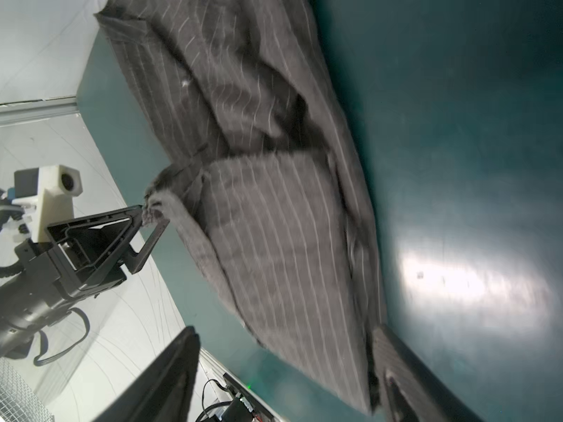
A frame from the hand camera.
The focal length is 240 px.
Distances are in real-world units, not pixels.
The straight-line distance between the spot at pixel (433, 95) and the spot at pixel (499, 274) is one hundred millimetres.
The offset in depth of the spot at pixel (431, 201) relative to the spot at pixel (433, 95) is twenty-one millimetres.
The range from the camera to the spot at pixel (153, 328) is seven hundred twenty-nine millimetres.
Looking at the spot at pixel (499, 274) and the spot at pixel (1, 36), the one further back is the spot at pixel (1, 36).
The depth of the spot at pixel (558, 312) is one hundred twenty-five millimetres.
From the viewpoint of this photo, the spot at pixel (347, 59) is one hundred thirty-nine millimetres away.
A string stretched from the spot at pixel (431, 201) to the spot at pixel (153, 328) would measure eight hundred thirty-four millimetres.
